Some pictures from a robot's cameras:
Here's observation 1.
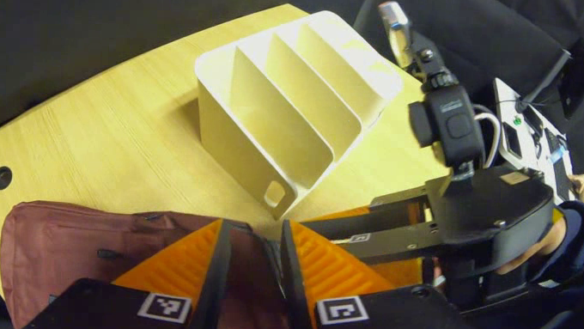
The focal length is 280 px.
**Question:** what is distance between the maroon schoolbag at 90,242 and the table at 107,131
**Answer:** About 257 mm apart.

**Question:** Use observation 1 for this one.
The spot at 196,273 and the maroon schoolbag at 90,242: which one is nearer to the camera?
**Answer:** Looks like the spot at 196,273.

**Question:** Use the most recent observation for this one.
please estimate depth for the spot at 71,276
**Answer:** 246 mm from the camera.

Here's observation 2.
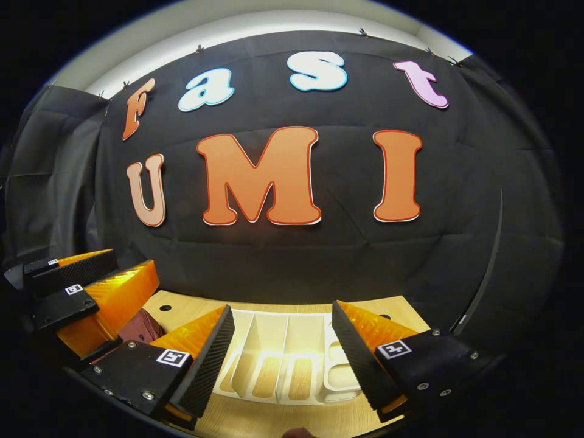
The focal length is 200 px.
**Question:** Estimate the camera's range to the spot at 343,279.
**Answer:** Its depth is about 616 mm.

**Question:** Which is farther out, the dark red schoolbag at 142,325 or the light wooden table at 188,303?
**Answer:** The light wooden table lies farther out.

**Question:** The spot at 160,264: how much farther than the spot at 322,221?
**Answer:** Around 128 mm deeper.

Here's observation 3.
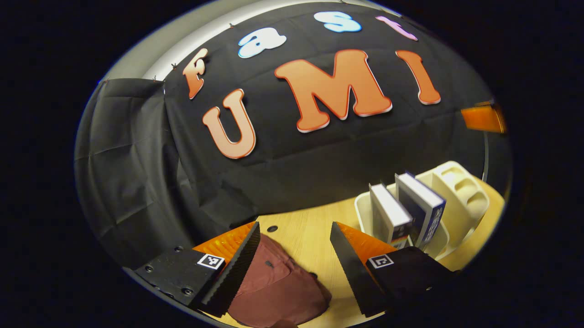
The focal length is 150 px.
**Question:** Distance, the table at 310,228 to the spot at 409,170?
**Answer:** Somewhere around 561 mm.

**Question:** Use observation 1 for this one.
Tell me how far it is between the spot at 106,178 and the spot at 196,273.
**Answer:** Somewhere around 404 mm.

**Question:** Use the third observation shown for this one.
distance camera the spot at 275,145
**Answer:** It's 592 mm away.

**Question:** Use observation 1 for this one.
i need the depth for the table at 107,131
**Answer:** The depth is 432 mm.

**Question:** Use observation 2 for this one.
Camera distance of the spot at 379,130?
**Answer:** About 476 mm.

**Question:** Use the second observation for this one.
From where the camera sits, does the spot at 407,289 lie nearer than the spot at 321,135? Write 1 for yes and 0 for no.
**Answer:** 0

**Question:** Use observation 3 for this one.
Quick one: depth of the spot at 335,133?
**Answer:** It's roughly 515 mm from the lens.

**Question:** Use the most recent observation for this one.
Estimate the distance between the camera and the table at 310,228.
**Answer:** It's roughly 569 mm from the lens.

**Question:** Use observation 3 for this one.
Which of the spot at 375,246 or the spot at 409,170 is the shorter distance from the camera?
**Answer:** The spot at 375,246 is in front.

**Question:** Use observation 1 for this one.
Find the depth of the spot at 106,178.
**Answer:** Close to 393 mm.

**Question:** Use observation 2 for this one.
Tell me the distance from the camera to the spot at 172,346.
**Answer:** Its depth is about 71 mm.

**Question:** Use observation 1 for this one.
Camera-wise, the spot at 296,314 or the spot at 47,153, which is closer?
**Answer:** The spot at 296,314 sits closer.

